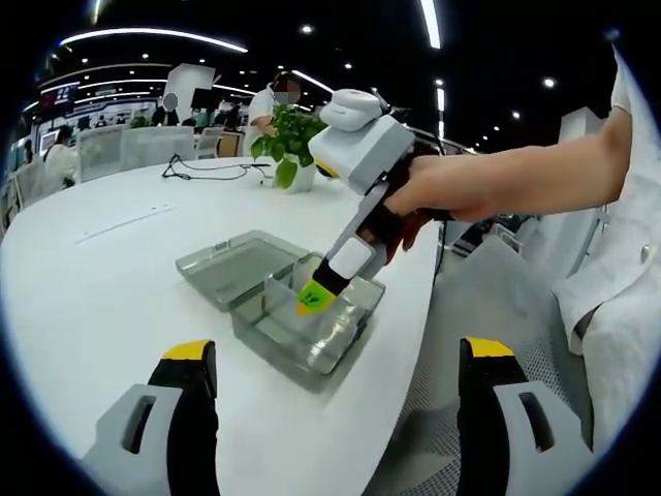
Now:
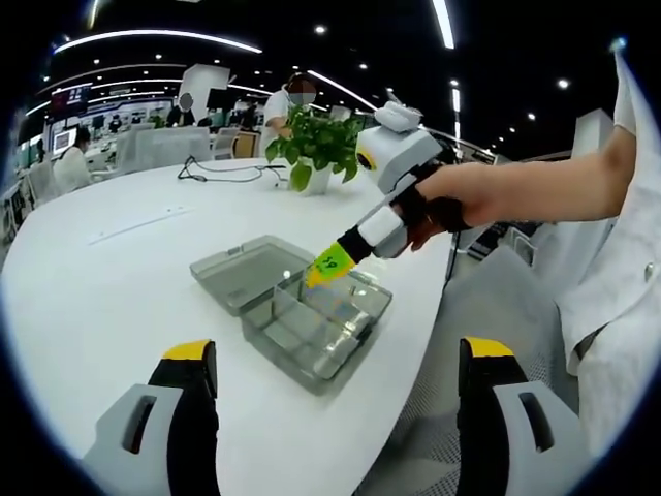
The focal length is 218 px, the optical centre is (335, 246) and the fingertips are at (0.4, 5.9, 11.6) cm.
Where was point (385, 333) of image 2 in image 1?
[380, 326]
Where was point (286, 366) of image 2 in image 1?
[281, 363]
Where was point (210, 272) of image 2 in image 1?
[197, 268]
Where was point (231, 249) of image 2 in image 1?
[219, 244]
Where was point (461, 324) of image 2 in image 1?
[454, 316]
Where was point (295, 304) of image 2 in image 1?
[288, 298]
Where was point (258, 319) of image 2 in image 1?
[250, 315]
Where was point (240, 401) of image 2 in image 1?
[234, 401]
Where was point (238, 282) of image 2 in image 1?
[226, 277]
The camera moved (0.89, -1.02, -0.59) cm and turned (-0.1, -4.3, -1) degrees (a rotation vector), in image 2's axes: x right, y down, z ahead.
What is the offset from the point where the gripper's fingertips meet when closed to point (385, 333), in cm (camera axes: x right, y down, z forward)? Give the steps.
Match in image 1: (380, 326)
Lens distortion: too large to triangulate
Depth by eye ≈ 27.4 cm
Right of the camera ≈ 6.8 cm
Down from the camera ≈ 11.7 cm
Offset = (right, down, depth) − fingertips = (6.8, 11.7, 27.4) − (0.4, 5.9, 11.6) = (6.4, 5.8, 15.8) cm
If I closed now, would that point be between the fingertips? no
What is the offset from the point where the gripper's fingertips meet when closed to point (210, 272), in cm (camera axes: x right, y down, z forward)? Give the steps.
Match in image 1: (197, 268)
Lens distortion: too large to triangulate
Depth by eye ≈ 25.2 cm
Right of the camera ≈ -16.5 cm
Down from the camera ≈ 3.4 cm
Offset = (right, down, depth) − fingertips = (-16.5, 3.4, 25.2) − (0.4, 5.9, 11.6) = (-16.9, -2.5, 13.6) cm
If I closed now, would that point be between the fingertips? no
